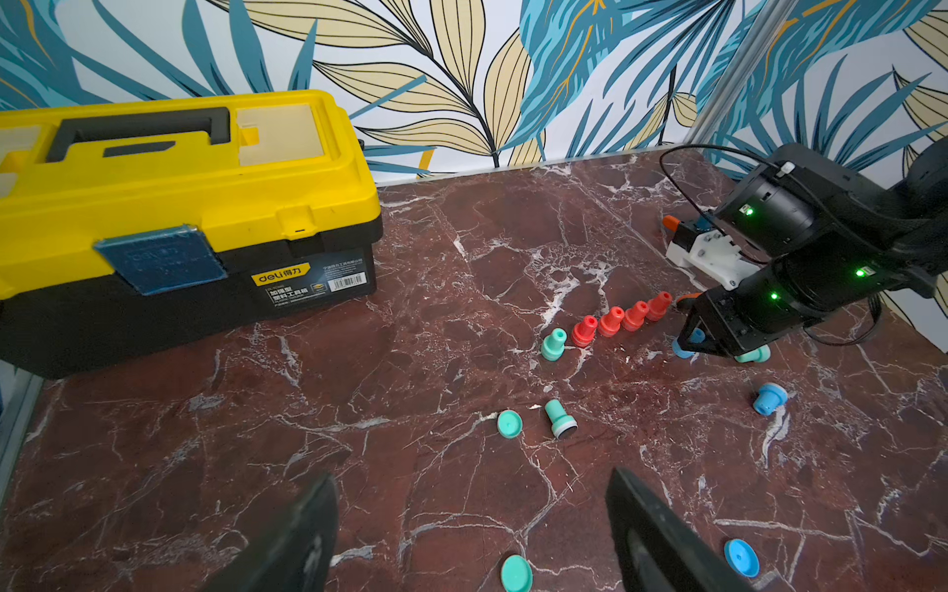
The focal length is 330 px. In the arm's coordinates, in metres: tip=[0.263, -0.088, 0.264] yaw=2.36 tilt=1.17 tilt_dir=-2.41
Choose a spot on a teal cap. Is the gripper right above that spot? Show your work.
Teal cap: pixel (515, 572)
Where the gripper would land: (431, 554)
Offset right in the image ≈ 0.073 m
Offset up in the image ≈ -0.012 m
Image right, in the arm's axes = (cos(yaw), sin(yaw)) = (cos(2.36), sin(2.36)) = (-0.710, 0.704)
Image up, in the arm's axes = (-sin(yaw), cos(yaw)) = (-0.704, -0.710)
Move = offset right × image right + offset up × image up = 0.073 × (-0.710, 0.704) + (-0.012) × (-0.704, -0.710) = (-0.043, 0.060) m
Target = tip + move = (0.263, -0.088) + (-0.043, 0.060) = (0.220, -0.028) m
Distance to move = √((-0.043)² + 0.060²) = 0.074 m
Lined up (within 0.02 m)? 0.074 ≥ 0.02, so no
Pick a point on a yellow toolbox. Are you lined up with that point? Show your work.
Yellow toolbox: pixel (192, 216)
Where the gripper would land: (431, 554)
Offset right in the image ≈ -0.215 m
Offset up in the image ≈ 0.194 m
Image right, in the arm's axes = (cos(yaw), sin(yaw)) = (cos(2.36), sin(2.36)) = (-0.710, 0.704)
Image up, in the arm's axes = (-sin(yaw), cos(yaw)) = (-0.704, -0.710)
Move = offset right × image right + offset up × image up = -0.215 × (-0.710, 0.704) + 0.194 × (-0.704, -0.710) = (0.016, -0.289) m
Target = tip + move = (0.263, -0.088) + (0.016, -0.289) = (0.279, -0.377) m
Distance to move = √(0.016² + (-0.289)²) = 0.289 m
Lined up (within 0.02 m)? 0.289 ≥ 0.02, so no
